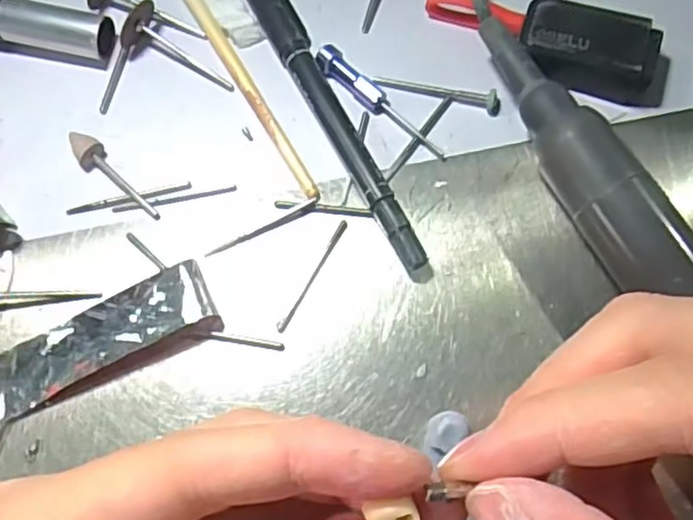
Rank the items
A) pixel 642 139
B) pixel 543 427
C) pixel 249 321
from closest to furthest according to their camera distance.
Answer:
pixel 543 427 → pixel 249 321 → pixel 642 139

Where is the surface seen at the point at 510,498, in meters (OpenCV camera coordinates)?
(0.030, 0.044, 0.123)

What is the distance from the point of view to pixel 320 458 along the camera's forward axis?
0.12 metres

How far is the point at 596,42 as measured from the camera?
0.784 ft

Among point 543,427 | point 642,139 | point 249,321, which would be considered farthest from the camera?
point 642,139

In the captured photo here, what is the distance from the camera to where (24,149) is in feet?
0.80

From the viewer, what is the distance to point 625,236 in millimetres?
209

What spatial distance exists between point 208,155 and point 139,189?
27 millimetres

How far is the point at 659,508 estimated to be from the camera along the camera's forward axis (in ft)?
0.52

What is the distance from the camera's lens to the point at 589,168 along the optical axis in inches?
8.52

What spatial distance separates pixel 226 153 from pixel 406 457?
15.1 cm

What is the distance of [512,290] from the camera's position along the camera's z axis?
0.22 m

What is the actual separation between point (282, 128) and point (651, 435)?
168 mm

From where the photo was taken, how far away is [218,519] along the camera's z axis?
0.531 ft

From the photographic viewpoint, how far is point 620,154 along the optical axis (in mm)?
216

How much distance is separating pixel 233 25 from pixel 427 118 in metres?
0.08

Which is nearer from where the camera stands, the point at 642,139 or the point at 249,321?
the point at 249,321

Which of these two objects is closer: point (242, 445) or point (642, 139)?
point (242, 445)

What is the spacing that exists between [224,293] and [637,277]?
0.437ft

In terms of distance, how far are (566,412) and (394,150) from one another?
0.14 metres

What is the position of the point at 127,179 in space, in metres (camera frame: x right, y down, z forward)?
(-0.078, -0.029, 0.236)

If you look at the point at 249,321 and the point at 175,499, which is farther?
the point at 249,321

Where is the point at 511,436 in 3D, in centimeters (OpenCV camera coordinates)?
(3.2, 3.4, 12.6)
